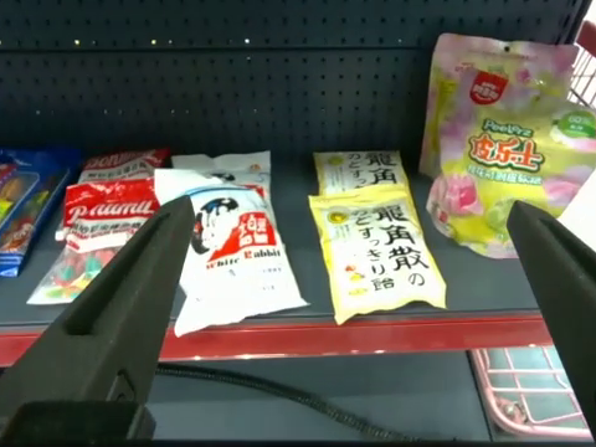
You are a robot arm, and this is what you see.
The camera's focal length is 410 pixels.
Prompt: Which of point (123, 25) and point (373, 415) is at the front, depth-wise?
1: point (373, 415)
2: point (123, 25)
Response: 2

Prompt: How far back from the lens is point (288, 330)?
1: 21 centimetres
2: 40 centimetres
Response: 2

Prompt: For point (581, 70) and point (140, 250), whose distance to the camera is larger?
1: point (581, 70)
2: point (140, 250)
Response: 1

Prompt: Determine the distance from point (288, 330) to point (373, 415).
1: 37 centimetres
2: 17 centimetres
3: 81 centimetres
Response: 1

Prompt: Give an estimate of the distance between point (10, 20) and point (140, 250).
1: 53 centimetres
2: 92 centimetres
3: 30 centimetres
4: 18 centimetres
Response: 1

Prompt: How far into the scene is point (10, 20), counting from the camera?
1: 23 centimetres
2: 48 centimetres
Response: 2

Prompt: Quick one: depth of point (265, 67)?
1: 73 centimetres
2: 51 centimetres
Response: 2

Prompt: how far apart point (265, 67) and point (123, 25)
1: 16 centimetres
2: 9 centimetres
Response: 1

